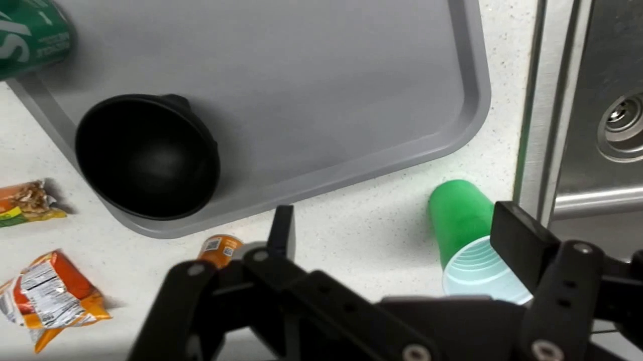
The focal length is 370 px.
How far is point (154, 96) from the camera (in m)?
0.30
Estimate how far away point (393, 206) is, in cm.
42.3
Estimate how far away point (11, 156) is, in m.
0.39
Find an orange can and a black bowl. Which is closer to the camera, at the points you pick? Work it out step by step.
Orange can: pixel (220, 249), depth ≈ 41.6 cm
Black bowl: pixel (148, 157), depth ≈ 36.7 cm
Comparison: 36.7 < 41.6
Answer: black bowl
